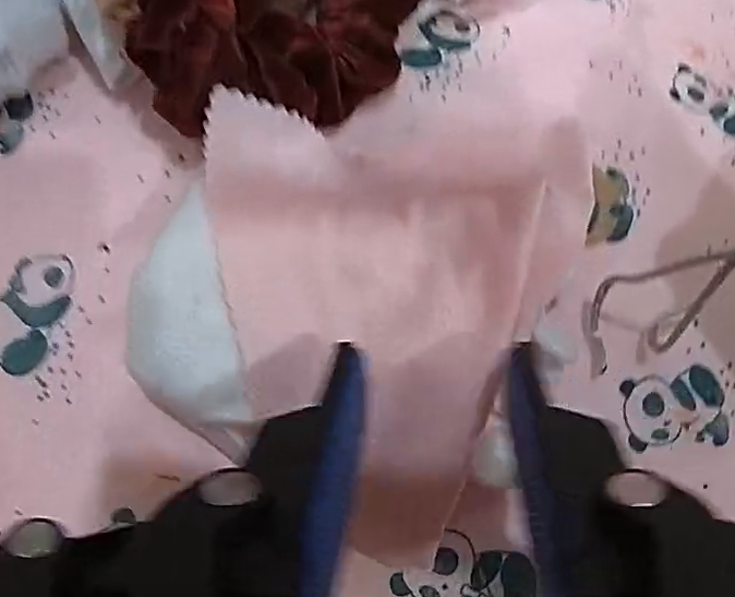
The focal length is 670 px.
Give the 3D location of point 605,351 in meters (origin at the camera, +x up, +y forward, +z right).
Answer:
(-0.015, 0.171, 0.063)

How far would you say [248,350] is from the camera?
128 millimetres

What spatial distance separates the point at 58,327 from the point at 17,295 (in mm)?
15

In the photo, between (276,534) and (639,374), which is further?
(639,374)

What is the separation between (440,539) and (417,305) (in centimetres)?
5.7

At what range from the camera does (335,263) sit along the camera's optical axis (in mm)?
134

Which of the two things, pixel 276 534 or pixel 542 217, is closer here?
pixel 276 534

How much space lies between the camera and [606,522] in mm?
77

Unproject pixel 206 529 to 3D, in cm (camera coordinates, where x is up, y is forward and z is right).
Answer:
(-2.8, 7.5, -1.9)

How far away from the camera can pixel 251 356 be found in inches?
5.03

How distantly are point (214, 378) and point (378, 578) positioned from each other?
2.39 inches

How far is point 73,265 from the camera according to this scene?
6.38 inches

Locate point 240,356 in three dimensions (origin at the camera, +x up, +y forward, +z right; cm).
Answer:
(-1.1, 12.8, -2.4)

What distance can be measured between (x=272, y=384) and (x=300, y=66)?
83mm

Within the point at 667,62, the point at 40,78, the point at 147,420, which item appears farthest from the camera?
the point at 667,62

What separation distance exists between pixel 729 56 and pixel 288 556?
0.24m

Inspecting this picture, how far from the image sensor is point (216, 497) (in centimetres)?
8.1

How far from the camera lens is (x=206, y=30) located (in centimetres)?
14.0

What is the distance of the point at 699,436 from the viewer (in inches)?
6.49

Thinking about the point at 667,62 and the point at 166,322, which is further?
the point at 667,62

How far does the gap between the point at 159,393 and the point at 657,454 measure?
0.403 feet

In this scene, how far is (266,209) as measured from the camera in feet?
0.44

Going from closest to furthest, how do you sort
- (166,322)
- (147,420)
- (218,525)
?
(218,525)
(166,322)
(147,420)
